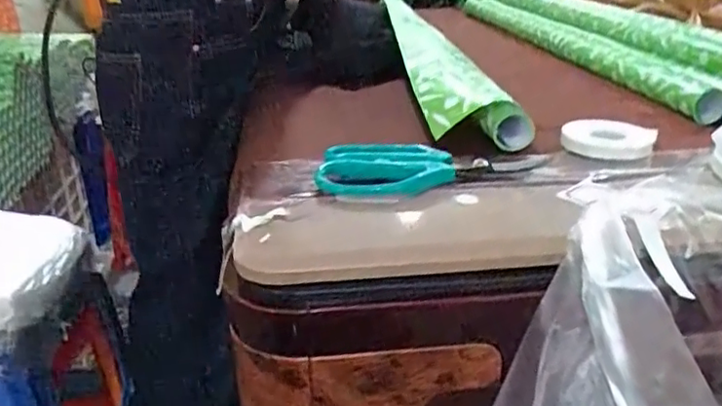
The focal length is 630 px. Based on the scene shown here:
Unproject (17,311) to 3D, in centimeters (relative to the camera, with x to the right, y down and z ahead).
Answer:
(-38.5, 12.1, 71.0)

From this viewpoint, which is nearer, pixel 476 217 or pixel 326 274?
pixel 326 274

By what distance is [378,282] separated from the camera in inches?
12.48

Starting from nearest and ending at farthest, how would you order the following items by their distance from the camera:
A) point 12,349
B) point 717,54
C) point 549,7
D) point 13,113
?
1. point 717,54
2. point 12,349
3. point 549,7
4. point 13,113

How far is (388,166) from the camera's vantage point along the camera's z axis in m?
0.381

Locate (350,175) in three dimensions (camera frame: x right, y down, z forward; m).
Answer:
(-0.006, -0.016, 0.381)

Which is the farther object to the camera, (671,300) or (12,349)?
(12,349)

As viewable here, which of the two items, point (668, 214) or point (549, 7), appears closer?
point (668, 214)

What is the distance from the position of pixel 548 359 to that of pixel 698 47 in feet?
1.303

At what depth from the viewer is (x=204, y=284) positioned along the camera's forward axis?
3.033 ft

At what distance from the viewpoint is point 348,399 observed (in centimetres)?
33.4

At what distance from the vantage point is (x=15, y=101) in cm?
135.6

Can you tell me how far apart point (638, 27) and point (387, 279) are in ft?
1.562

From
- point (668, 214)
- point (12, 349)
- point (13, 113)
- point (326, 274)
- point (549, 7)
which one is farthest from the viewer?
point (13, 113)

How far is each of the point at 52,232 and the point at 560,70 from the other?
690 mm

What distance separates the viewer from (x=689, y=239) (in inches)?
13.01

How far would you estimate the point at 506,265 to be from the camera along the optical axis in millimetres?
321

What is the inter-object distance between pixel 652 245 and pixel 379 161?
0.159 m

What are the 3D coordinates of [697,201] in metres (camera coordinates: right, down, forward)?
(0.188, -0.001, 0.352)

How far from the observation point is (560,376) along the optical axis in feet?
0.926

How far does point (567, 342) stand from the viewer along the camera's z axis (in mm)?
295

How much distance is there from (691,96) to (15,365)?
730mm

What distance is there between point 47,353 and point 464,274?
0.613 meters
